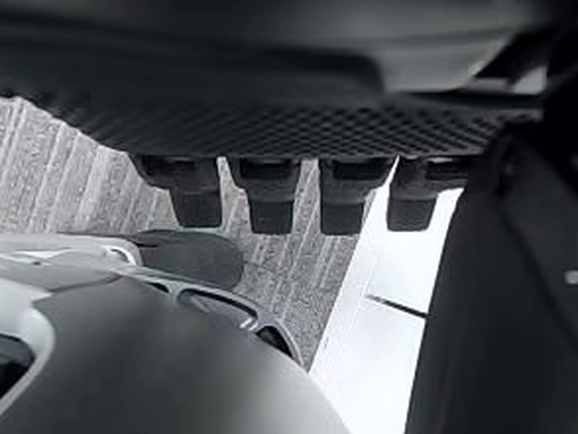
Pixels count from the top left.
Give an estimate of the distance between the surface at (231, 266) and the surface at (12, 289).
18.4 inches
Which is closer to the camera if you compare the surface at (293, 299) and the surface at (140, 399)?
the surface at (140, 399)
Based on this photo, what's the distance between the surface at (366, 144) and the surface at (518, 54)?
1.1 inches
Find the depth of the surface at (366, 144).
3.2 inches
Of the two, the surface at (231, 266) and the surface at (44, 105), which is closest to the camera?
the surface at (44, 105)
